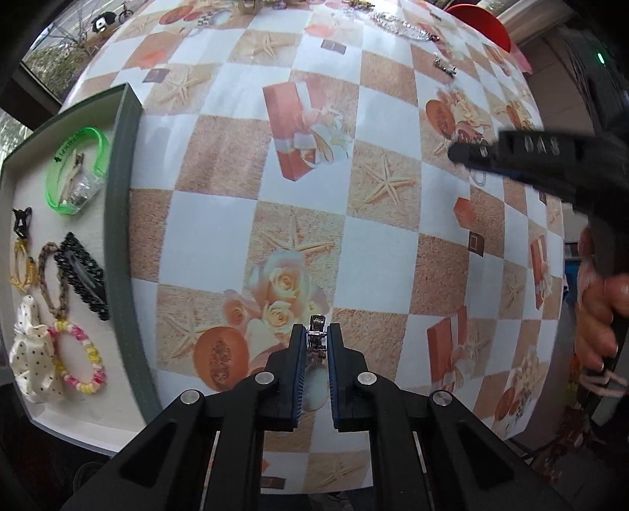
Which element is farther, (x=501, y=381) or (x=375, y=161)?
(x=501, y=381)

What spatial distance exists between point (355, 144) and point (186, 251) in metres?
0.151

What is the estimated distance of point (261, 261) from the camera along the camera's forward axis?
161 mm

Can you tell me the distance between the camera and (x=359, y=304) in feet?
0.577

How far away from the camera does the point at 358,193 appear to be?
6.90 inches

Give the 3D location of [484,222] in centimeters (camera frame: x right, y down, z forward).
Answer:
(17.4, -4.8, 20.5)

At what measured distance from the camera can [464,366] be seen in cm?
20.0

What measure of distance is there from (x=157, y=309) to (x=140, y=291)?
0.062ft

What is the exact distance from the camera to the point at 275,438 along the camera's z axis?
0.531ft

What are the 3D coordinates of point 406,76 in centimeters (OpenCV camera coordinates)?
(9.7, -20.9, 18.9)

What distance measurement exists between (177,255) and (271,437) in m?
0.159

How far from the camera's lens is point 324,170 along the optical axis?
0.558 ft

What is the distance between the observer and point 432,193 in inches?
7.47

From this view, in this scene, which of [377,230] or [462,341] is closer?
[377,230]

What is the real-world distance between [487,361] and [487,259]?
0.114 m

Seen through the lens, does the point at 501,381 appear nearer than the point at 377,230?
No

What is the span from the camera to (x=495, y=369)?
0.213m
